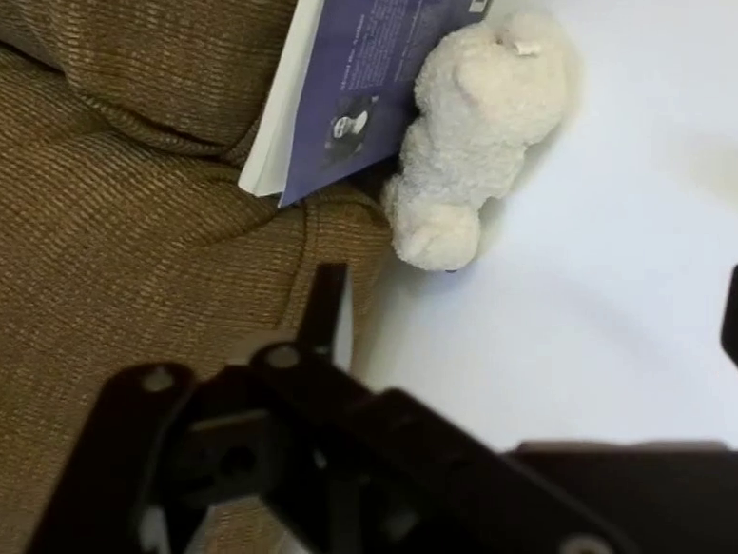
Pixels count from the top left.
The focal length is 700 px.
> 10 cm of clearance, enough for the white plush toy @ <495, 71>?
yes
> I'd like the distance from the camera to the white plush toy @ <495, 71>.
Its depth is about 40.4 cm.
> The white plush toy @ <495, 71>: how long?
Around 17.4 cm long.
